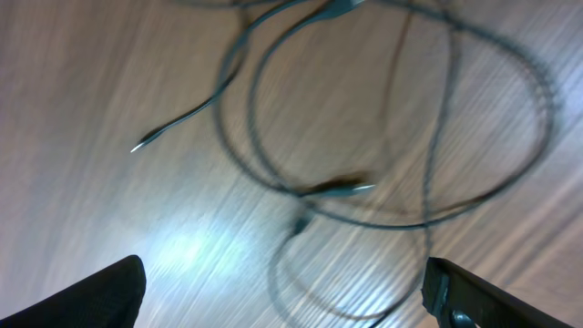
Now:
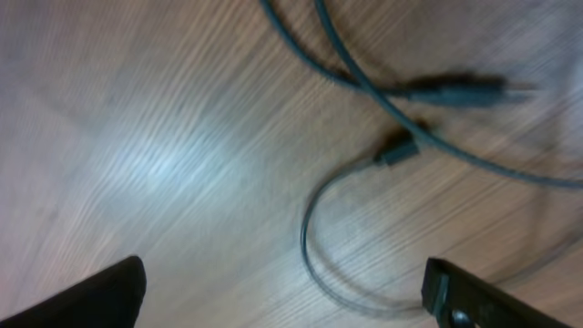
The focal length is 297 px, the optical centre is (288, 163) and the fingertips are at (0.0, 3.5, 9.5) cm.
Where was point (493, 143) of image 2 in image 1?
[367, 214]
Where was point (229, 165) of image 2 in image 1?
[232, 244]
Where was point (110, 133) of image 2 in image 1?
[161, 235]
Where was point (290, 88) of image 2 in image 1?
[256, 199]
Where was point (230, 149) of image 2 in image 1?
[231, 235]
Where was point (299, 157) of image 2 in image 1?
[269, 234]
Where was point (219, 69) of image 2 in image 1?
[219, 193]
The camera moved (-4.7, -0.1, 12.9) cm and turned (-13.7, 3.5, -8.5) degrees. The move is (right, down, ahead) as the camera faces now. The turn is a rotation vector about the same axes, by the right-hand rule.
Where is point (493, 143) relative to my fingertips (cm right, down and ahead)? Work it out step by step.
Match in image 1: (367, 214)
Lens distortion: small
Corrected for the turn = (367, 214) rotated by (13.7, -3.5, 8.5) degrees = (344, 152)
Shift in x = 344 − 493 = -149 px
Pixels from centre = 344 − 288 = 56 px
Depth = (focal length × move right − pixels from centre × move ahead) / shift = (297 × (-4.7) − 56 × 12.9) / (-149) = (-1395.9 − 722.4) / (-149) = -2118.3 / (-149) = 14.2 cm
Right of the camera = (x − centre x) × depth / focal length = (493 − 288) × 14.2 / 297 = 9.8 cm
Down from the camera = (y − centre y) × depth / focal length = (143 − 163) × 14.2 / 297 = -1.0 cm
Offset = (right, down, depth) − fingertips = (9.8, -1.0, 14.2) − (0.0, 3.5, 9.5) = (9.8, -4.5, 4.7) cm
Between the fingers? no
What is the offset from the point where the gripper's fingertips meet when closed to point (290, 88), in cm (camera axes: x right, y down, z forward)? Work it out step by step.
Match in image 1: (256, 199)
Lens distortion: small
Corrected for the turn = (256, 199) rotated by (13.7, -3.5, 8.5) degrees = (238, 121)
Shift in x = 238 − 290 = -52 px
Pixels from centre = 238 − 288 = -50 px
Depth = (focal length × move right − pixels from centre × move ahead) / shift = (297 × (-4.7) − (-50) × 12.9) / (-52) = (-1395.9 − (-645)) / (-52) = -750.9 / (-52) = 14.4 cm
Right of the camera = (x − centre x) × depth / focal length = (290 − 288) × 14.4 / 297 = 0.1 cm
Down from the camera = (y − centre y) × depth / focal length = (88 − 163) × 14.4 / 297 = -3.6 cm
Offset = (right, down, depth) − fingertips = (0.1, -3.6, 14.4) − (0.0, 3.5, 9.5) = (0.1, -7.1, 4.9) cm
Between the fingers? no
